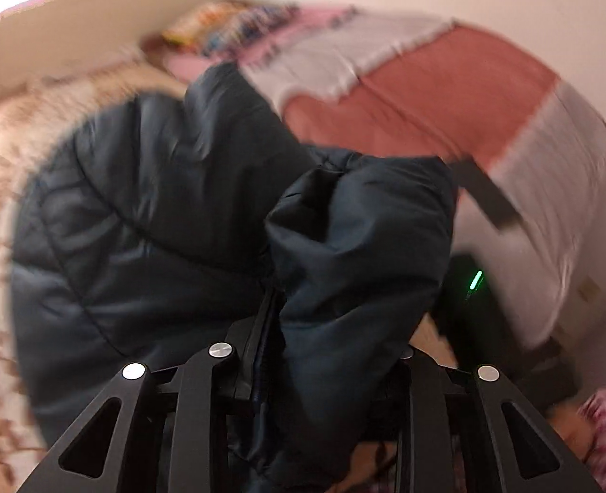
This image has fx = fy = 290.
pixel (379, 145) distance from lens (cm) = 44.7
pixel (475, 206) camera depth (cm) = 37.8
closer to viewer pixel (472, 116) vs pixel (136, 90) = pixel (472, 116)
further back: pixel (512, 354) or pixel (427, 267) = pixel (512, 354)
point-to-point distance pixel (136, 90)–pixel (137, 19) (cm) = 101.0
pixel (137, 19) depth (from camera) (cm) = 111.3
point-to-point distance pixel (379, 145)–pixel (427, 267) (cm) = 42.0
